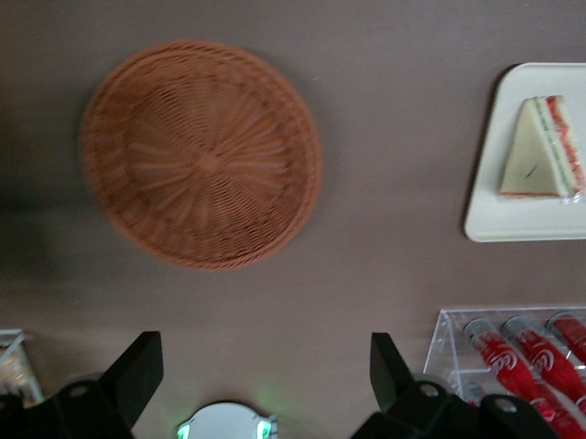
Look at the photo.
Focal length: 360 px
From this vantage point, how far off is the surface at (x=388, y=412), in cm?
9.3 cm, roughly.
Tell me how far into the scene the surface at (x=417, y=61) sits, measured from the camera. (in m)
Approximately 0.451 m.
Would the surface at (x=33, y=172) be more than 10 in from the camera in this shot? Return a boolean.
True
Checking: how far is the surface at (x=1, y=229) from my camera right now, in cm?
It's roughly 51.1 cm from the lens.
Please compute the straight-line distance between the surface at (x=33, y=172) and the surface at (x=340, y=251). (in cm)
Estimated: 45.2 cm.
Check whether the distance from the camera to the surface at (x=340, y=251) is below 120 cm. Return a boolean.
True
